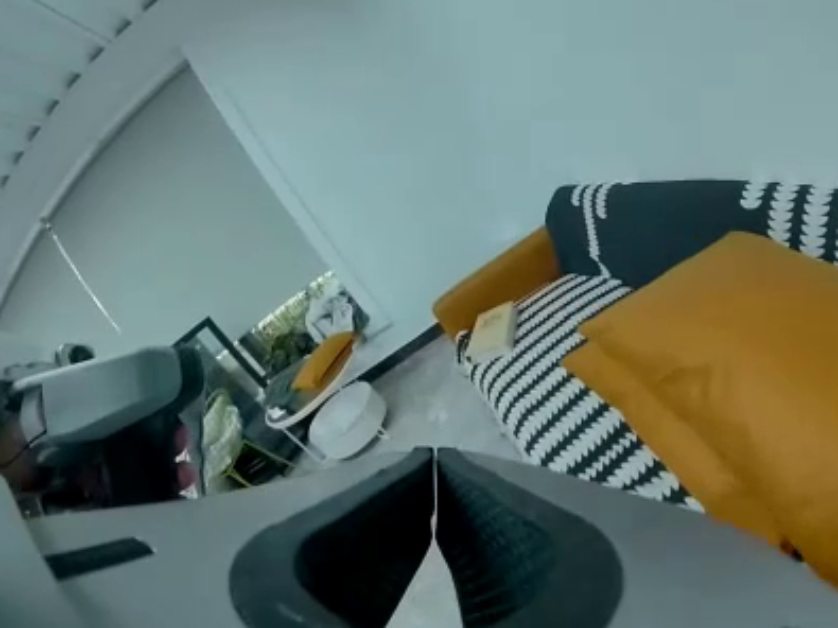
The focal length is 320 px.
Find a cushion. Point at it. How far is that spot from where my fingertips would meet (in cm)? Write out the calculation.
Where the fingertips would meet: at (414, 443), depth ≈ 10.7 cm
Cushion: at (327, 359), depth ≈ 141.0 cm
Forward = object depth - fingertip depth = 141.0 - 10.7 = 130.3 cm
Right of the fingertips ≈ -48.0 cm
Down from the fingertips ≈ 25.5 cm
Distance = √(forward² + right² + down²) = √(130.3² + (-48.0)² + 25.5²) = 141.2 cm
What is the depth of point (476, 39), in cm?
100.9
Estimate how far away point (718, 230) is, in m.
0.533
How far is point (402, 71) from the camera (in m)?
1.619
